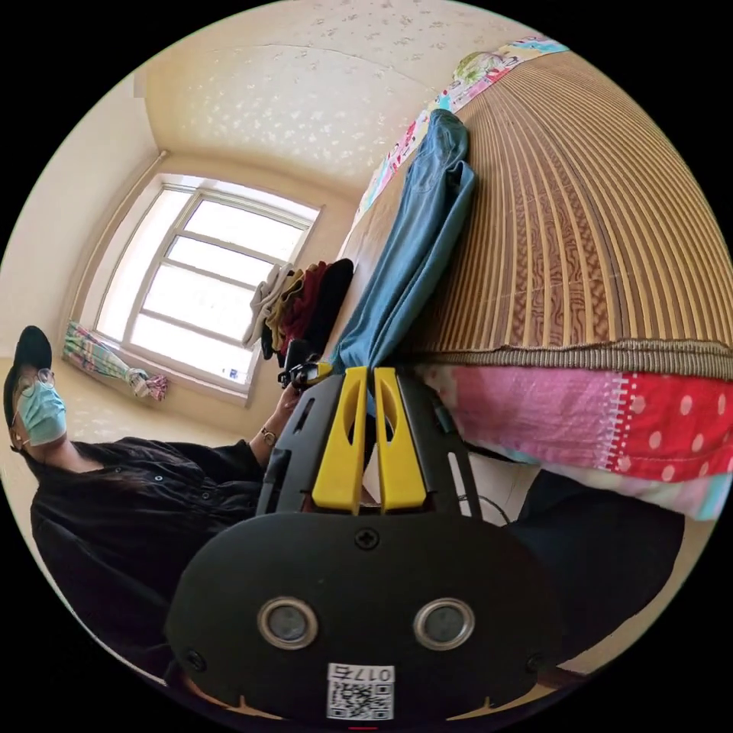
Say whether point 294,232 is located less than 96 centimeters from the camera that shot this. no
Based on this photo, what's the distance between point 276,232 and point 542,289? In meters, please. 2.573 meters
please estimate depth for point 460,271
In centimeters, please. 19.7 centimeters
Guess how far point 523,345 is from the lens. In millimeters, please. 118 millimeters
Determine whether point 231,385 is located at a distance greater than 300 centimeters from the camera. no
